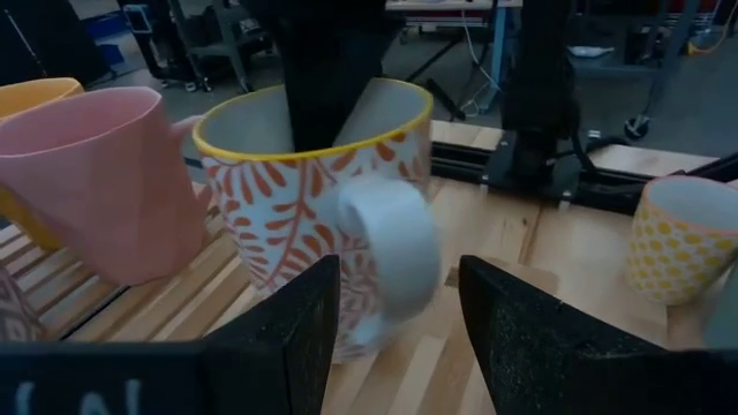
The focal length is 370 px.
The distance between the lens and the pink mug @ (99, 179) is 180 mm.
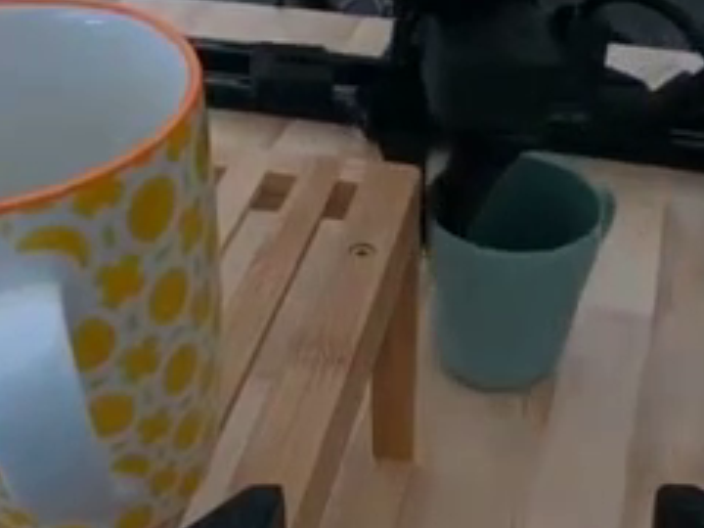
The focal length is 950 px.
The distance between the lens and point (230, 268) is 314 mm.
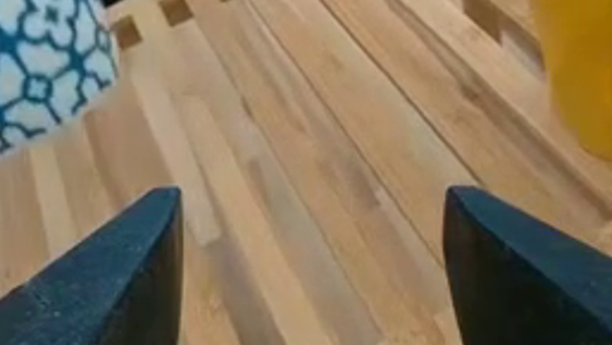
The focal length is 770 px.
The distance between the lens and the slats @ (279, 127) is 302 mm.
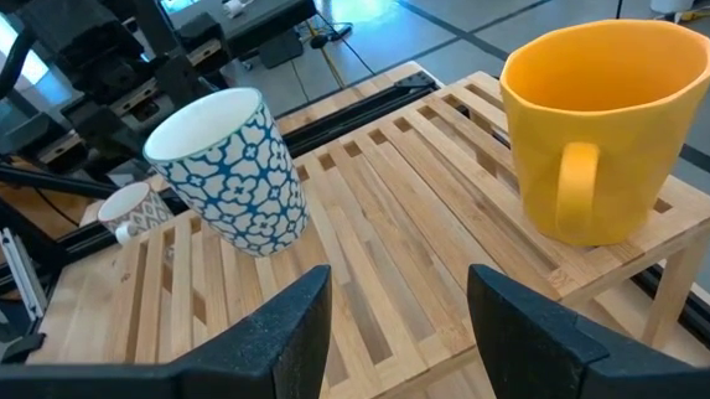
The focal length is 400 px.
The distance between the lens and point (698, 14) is 2179 mm.
